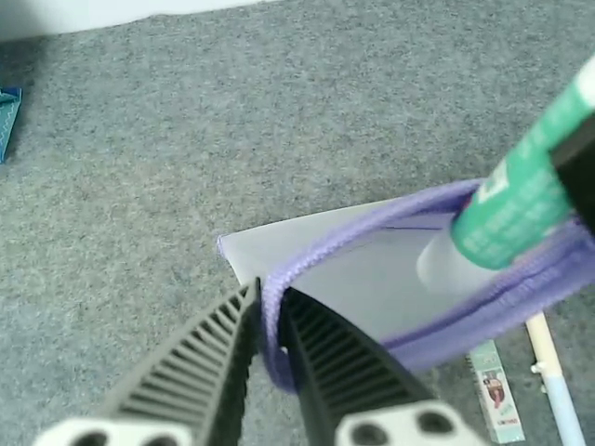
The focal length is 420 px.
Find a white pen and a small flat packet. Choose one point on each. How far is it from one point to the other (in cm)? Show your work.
White pen: at (553, 381), depth ≈ 26.4 cm
Small flat packet: at (493, 404), depth ≈ 25.8 cm
Difference across the image ≈ 4.3 cm
Depth difference = 26.4 − 25.8 = 0.6 cm
Distance = √(difference across the image² + depth difference²) = √(4.3² + 0.6²) = 4.3 cm
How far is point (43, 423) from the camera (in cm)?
28.1
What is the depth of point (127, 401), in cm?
7.9
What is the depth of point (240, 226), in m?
0.328
